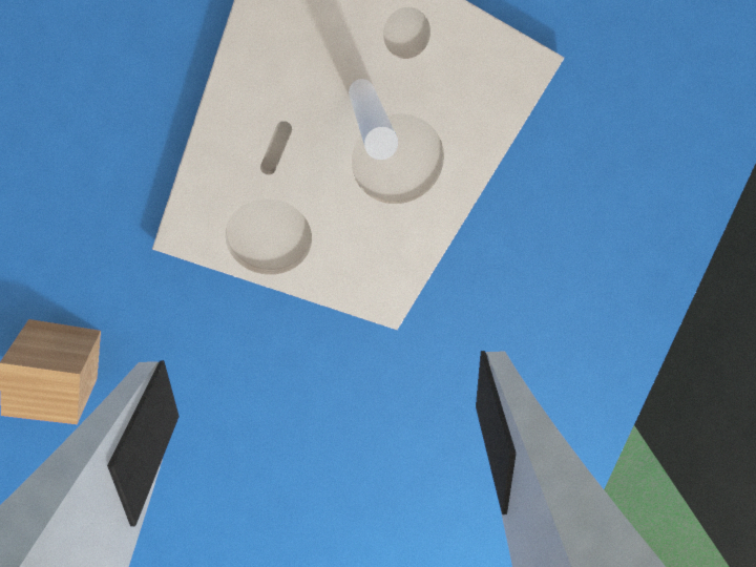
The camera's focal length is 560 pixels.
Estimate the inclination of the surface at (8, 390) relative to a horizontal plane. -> 0°
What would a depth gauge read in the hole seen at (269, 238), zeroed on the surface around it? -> 0.6 centimetres
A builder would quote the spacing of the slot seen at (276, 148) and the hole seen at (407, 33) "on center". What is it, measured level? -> 7.1 centimetres
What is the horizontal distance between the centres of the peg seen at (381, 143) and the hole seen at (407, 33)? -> 2.9 centimetres
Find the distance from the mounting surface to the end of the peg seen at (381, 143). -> 6.4 centimetres
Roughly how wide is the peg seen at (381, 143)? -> 1.1 centimetres
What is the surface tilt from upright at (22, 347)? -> 0°
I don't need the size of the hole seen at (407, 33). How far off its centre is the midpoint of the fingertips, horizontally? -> 6.5 centimetres
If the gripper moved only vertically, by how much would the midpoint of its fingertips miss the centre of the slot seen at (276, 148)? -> 1.6 centimetres
